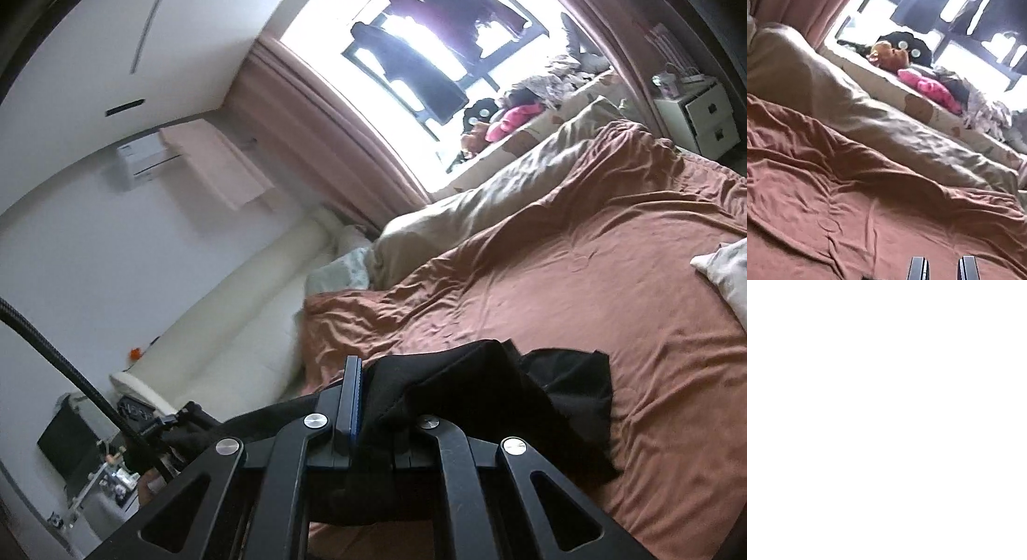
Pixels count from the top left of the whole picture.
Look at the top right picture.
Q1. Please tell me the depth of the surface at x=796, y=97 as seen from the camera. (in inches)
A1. 42.5 in

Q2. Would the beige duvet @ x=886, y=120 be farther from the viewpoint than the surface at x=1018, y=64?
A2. no

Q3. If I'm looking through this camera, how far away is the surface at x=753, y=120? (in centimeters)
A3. 87.4 cm

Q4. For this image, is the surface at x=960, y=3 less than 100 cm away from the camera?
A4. no

